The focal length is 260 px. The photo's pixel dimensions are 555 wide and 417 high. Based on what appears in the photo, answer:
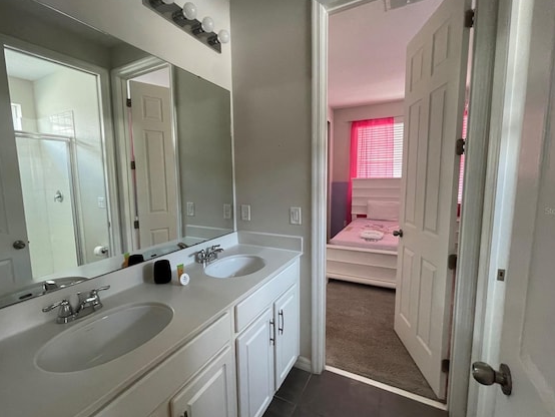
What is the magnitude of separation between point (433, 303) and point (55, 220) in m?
2.04

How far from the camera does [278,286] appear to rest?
1516 mm

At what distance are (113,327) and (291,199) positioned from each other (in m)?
1.21

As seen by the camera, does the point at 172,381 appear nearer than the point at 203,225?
Yes

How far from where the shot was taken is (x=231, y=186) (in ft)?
6.45

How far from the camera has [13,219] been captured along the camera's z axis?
2.88 feet

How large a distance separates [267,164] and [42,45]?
4.11 ft

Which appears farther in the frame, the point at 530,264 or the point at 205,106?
the point at 205,106

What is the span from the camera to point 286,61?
67.4 inches

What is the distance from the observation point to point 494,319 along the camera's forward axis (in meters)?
1.30

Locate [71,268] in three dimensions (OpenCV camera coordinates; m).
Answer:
(-0.86, 0.25, 1.05)

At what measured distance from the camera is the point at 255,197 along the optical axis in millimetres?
1918

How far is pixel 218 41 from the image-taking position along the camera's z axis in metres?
1.73

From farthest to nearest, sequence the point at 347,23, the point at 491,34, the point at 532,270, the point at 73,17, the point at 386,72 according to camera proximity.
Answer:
the point at 386,72 → the point at 347,23 → the point at 491,34 → the point at 73,17 → the point at 532,270

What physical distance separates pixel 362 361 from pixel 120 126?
2197 millimetres

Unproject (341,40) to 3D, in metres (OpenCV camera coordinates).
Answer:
(0.58, -1.56, 2.50)

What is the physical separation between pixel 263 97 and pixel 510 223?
1.52 metres

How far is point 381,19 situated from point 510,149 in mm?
1600

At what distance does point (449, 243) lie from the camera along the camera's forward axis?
4.92ft

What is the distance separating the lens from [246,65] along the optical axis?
6.07 feet

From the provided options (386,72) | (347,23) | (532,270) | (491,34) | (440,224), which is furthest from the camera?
(386,72)

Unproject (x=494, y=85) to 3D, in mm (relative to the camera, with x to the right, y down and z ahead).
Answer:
(974, -554, 1256)
